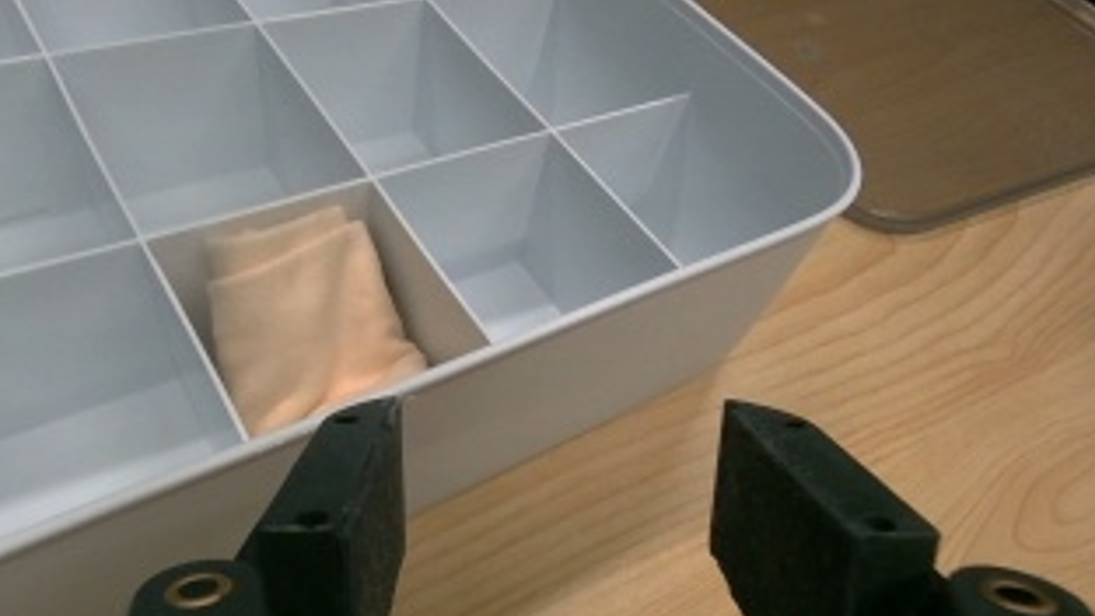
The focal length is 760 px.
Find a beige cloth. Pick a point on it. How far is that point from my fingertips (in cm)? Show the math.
Where the fingertips would meet: pixel (555, 468), depth ≈ 11.4 cm
Beige cloth: pixel (306, 323), depth ≈ 18.8 cm
Forward = object depth - fingertip depth = 18.8 - 11.4 = 7.4 cm
Right of the fingertips ≈ -5.5 cm
Down from the fingertips ≈ -3.1 cm
Total distance = sqrt(forward^2 + right^2 + down^2) = sqrt(7.4^2 + (-5.5)^2 + (-3.1)^2) = 9.7 cm
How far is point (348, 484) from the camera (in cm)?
8.1
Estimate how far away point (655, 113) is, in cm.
25.1
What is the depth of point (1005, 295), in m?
0.315
